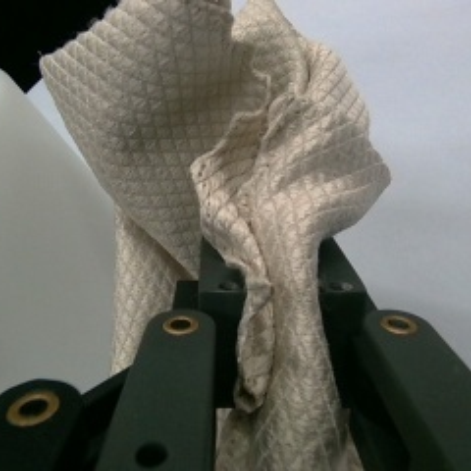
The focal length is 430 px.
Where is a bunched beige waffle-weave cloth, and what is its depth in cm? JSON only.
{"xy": [246, 167], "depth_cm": 9.1}
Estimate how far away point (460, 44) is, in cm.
22.6
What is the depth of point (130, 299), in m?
0.111
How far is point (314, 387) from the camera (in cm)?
7.3
